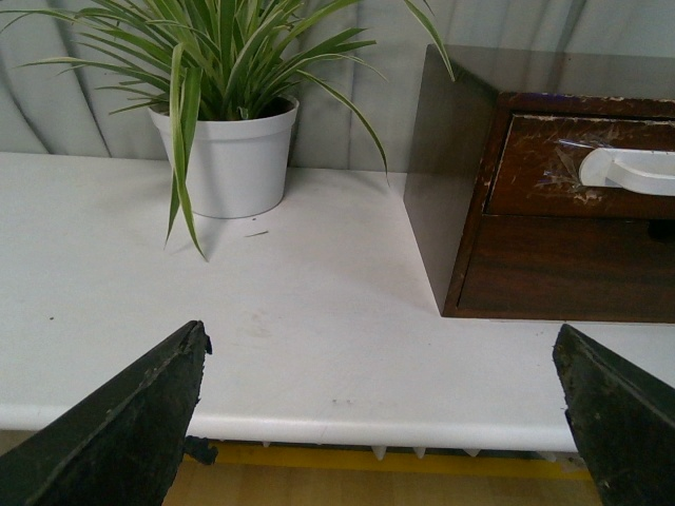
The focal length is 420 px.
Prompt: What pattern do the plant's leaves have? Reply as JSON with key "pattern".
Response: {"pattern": "lengthwise green and pale stripes"}

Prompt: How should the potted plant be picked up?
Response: By the pot, not the leaves

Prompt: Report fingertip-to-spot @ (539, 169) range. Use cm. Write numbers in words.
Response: twenty-seven centimetres

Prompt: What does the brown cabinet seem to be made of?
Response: Dark varnished wood

